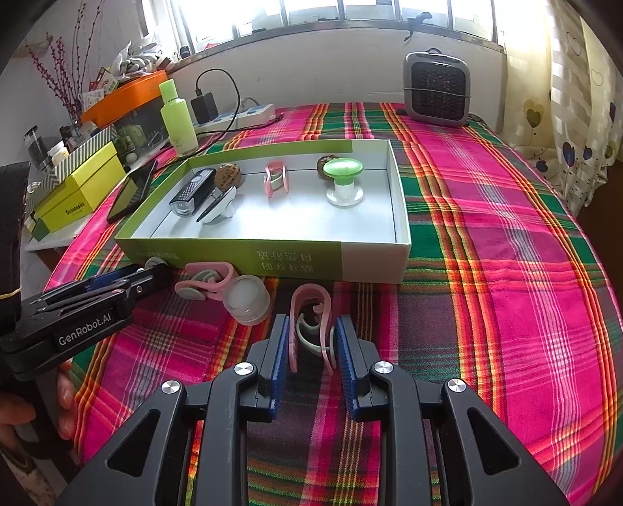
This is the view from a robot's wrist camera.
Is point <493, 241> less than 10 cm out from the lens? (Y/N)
N
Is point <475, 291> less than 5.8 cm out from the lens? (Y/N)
N
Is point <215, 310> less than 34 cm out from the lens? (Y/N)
Y
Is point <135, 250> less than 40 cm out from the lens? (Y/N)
Y
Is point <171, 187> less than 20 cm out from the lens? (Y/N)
N
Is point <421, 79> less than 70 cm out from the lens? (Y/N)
Y
